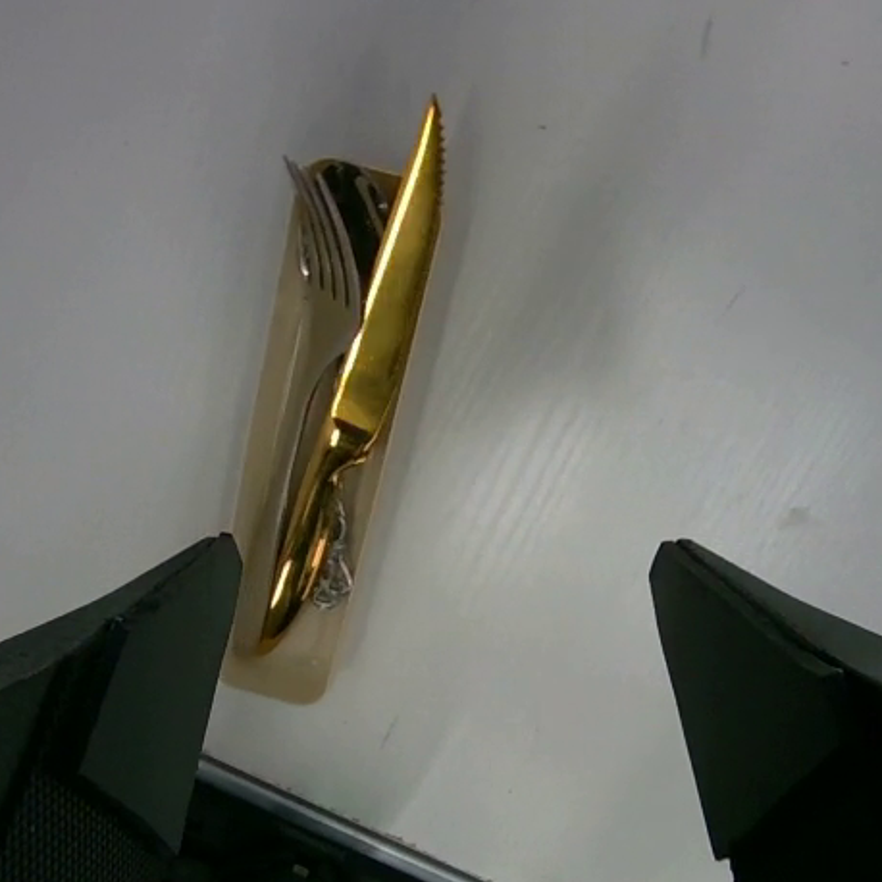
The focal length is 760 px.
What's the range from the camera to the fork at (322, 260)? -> Approx. 0.250 m.
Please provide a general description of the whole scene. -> A narrow beige tray on a pale, lightly marked surface holds a silver fork, a shiny gold knife with a serrated tip, and at least one other shiny metal item partly hidden beneath them. Two dark gripper fingers enter from the lower left and lower right, and nothing is held between them.
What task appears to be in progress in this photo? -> Handling or organising cutlery
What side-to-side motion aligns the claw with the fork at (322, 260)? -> 0.042 m left.
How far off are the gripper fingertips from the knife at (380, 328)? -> Approx. 0.120 m.
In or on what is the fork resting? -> In a narrow beige tray
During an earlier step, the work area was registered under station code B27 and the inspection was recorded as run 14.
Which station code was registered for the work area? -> The work area was registered under station code B27.
